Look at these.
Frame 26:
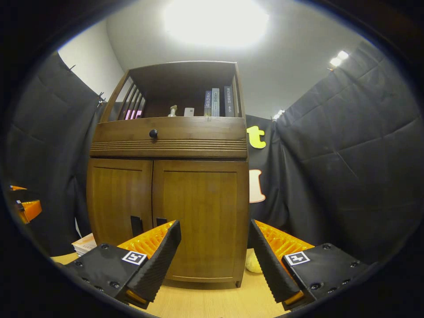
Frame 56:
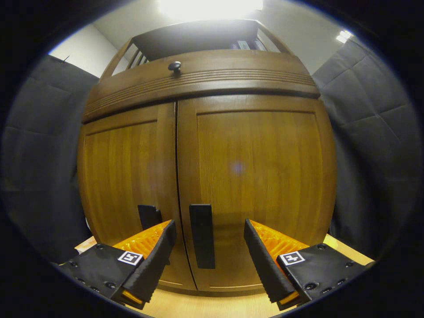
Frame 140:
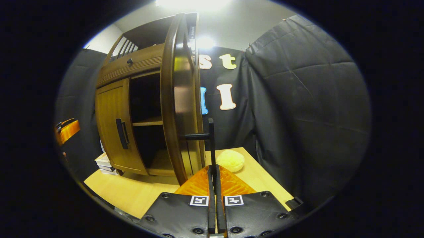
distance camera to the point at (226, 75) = 105.6cm
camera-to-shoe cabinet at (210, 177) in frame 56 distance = 19.3cm
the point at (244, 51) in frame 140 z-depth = 106.4cm
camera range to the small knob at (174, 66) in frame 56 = 19.7cm
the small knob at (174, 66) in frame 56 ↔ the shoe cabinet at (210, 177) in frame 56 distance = 22.6cm
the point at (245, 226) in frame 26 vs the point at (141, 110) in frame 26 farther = the point at (141, 110) in frame 26
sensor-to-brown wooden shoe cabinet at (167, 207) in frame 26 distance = 35.0cm
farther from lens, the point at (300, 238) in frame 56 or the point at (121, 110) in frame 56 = the point at (121, 110) in frame 56
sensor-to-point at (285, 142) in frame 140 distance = 68.5cm
